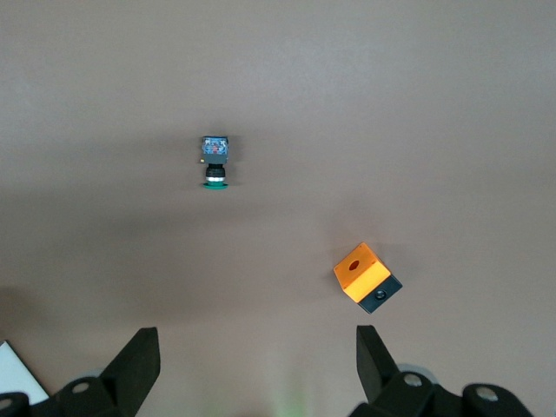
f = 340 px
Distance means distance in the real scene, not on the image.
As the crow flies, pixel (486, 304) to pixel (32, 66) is 848 mm.
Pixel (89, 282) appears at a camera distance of 569 mm.
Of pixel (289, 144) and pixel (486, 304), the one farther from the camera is pixel (486, 304).
